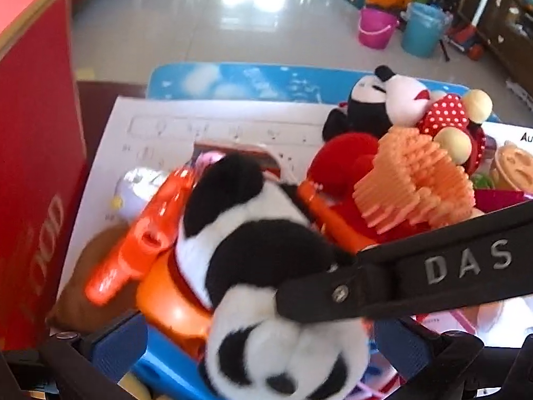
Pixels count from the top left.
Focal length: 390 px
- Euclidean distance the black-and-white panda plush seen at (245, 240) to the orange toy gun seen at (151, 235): 83 millimeters
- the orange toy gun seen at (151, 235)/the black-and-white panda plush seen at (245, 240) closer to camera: the black-and-white panda plush
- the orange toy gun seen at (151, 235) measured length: 117 millimeters
